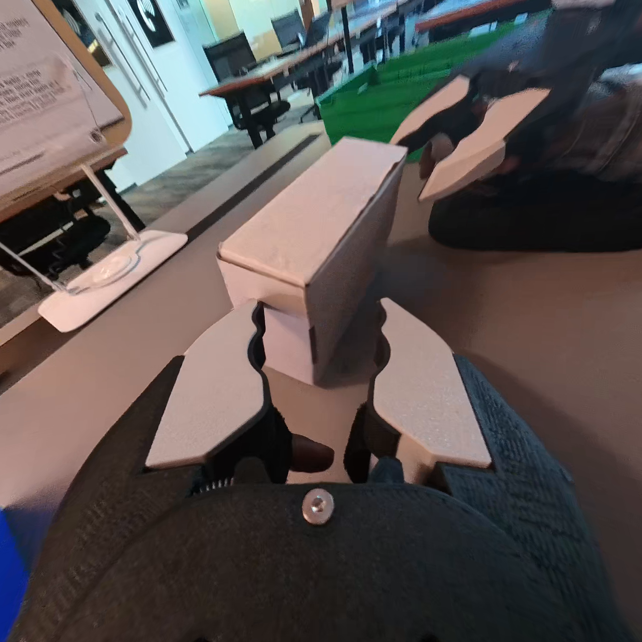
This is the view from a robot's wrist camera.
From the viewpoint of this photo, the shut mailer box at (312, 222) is 14.3 cm away.
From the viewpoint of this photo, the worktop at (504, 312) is 20.9 cm away.
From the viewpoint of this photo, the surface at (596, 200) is 23.2 cm away.
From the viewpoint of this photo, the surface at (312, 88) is 276.1 cm away.
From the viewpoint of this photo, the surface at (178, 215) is 55.9 cm away.
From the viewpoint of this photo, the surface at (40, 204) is 122.7 cm away.
